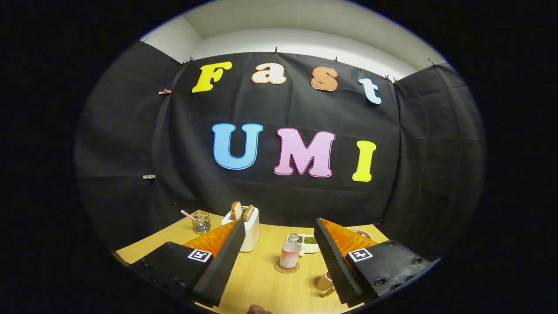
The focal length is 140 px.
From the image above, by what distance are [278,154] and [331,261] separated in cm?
74.0

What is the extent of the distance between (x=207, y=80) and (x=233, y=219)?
1.011 meters

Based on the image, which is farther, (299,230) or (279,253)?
(299,230)

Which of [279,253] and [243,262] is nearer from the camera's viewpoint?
[243,262]

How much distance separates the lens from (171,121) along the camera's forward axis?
0.741 metres

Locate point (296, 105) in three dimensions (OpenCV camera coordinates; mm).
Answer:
(85, -396, 790)

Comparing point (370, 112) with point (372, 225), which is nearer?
point (372, 225)

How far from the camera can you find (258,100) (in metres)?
0.774

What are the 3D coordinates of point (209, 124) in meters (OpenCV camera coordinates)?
(-0.444, -0.272, 0.765)

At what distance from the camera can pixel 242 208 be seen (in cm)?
59.9

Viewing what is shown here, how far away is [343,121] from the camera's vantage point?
0.815 meters

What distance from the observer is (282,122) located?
0.791 m

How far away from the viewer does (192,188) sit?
2.546 ft

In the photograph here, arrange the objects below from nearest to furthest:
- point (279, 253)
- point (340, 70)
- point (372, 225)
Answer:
point (279, 253), point (372, 225), point (340, 70)

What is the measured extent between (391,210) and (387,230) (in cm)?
19.7

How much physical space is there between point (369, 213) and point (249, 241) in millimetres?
891

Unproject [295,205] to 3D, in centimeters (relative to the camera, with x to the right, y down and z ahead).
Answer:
(8.2, 29.2, 82.2)

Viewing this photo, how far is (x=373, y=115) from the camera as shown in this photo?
828 mm

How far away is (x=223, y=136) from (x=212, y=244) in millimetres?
788

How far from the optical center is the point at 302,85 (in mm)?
785

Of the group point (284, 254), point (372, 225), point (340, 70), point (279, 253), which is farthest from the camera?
point (340, 70)

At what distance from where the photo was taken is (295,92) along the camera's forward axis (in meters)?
0.785

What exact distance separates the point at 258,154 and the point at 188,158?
0.456 m
